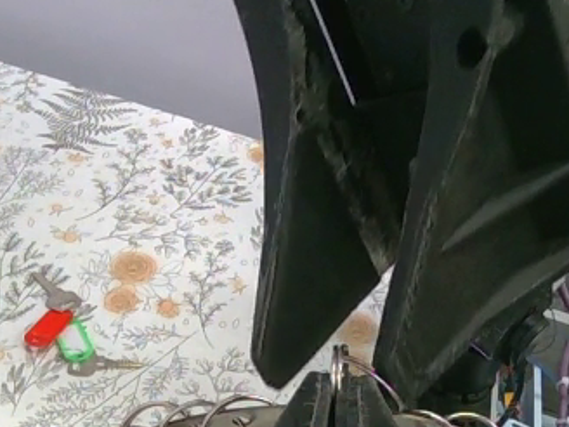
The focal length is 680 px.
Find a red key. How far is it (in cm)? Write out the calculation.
Position in the image: (52, 323)
Edge pixels: (30, 346), (66, 311)
Size in pixels = √((66 - 30)² + (346 - 311)²) = 50 px
Real size ≈ 3.9 cm
Depth = focal length × real size / size in pixels = 680 × 3.9 / 50 = 53.0 cm
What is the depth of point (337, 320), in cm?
20.2
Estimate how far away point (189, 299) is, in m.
0.58
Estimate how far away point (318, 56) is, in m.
0.19
